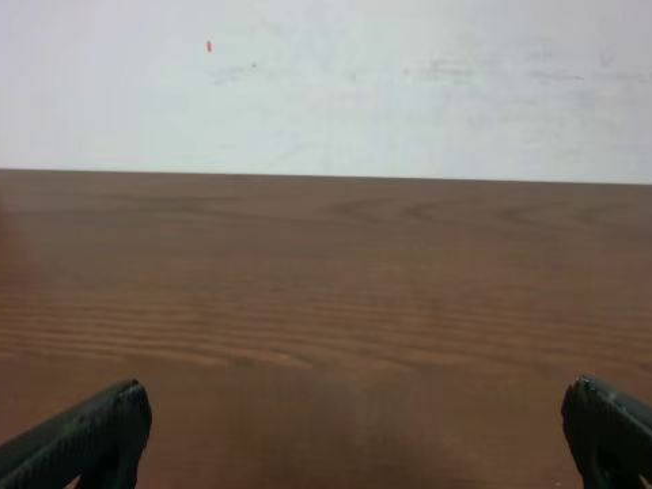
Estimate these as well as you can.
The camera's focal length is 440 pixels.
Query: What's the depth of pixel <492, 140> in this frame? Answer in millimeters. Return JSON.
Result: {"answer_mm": 549}
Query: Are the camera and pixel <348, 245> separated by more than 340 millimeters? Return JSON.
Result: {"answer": true}
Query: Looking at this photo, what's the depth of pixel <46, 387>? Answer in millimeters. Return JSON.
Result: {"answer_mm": 309}
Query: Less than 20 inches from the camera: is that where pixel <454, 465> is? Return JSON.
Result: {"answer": true}
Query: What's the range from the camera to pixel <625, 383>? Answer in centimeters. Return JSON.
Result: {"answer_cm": 29.2}
